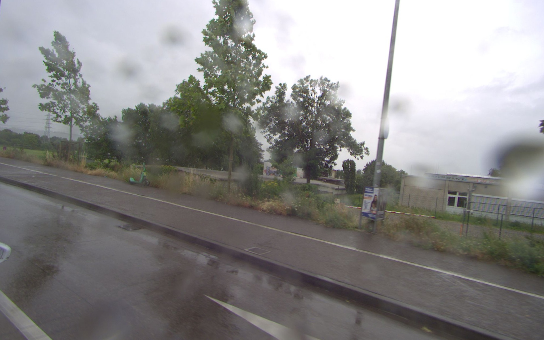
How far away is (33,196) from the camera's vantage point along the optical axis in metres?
8.18

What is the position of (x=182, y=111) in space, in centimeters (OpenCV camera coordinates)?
(-373, -263, 1152)

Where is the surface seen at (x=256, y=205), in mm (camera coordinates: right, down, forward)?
(-571, 933, 9720)

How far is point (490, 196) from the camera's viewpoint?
104 ft

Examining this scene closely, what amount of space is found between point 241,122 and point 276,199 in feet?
10.2

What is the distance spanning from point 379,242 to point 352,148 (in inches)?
1163

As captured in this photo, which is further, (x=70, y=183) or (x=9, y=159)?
(x=9, y=159)

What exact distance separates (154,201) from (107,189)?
9.23 ft

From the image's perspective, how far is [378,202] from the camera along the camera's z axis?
298 inches

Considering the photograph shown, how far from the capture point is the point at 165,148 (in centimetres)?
4576

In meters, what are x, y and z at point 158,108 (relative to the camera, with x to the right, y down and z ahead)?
(-18.82, -10.92, 45.90)

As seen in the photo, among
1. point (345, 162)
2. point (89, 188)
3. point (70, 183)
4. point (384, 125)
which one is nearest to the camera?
point (384, 125)

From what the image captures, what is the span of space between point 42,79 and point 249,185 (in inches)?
606

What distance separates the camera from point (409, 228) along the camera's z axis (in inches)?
298

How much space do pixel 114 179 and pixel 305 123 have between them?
2861 centimetres

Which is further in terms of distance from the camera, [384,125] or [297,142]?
[297,142]

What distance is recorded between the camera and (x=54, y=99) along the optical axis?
16.8 meters

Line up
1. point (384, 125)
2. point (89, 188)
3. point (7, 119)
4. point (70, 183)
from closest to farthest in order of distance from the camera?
point (384, 125), point (89, 188), point (70, 183), point (7, 119)

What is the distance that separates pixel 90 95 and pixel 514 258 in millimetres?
21373

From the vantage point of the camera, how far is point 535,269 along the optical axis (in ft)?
18.5

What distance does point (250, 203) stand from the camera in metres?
9.83

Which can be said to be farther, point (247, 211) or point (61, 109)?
point (61, 109)

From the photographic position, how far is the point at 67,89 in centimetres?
1759
